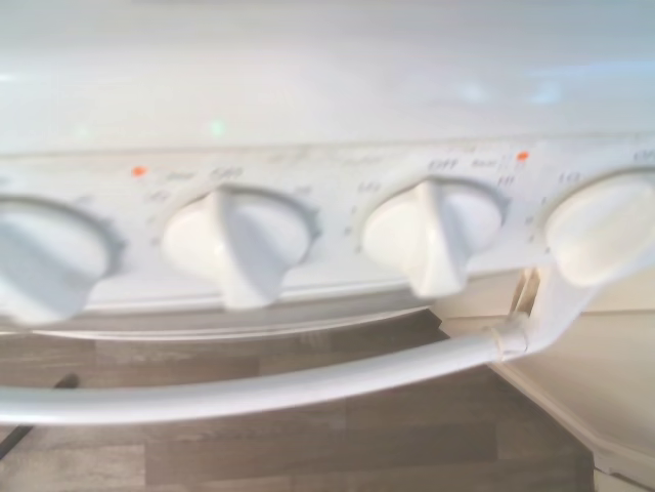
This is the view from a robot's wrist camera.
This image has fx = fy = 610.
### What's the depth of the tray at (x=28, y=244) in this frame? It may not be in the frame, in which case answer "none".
none

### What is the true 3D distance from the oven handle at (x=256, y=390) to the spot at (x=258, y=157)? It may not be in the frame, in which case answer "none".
About 0.148 m apart.

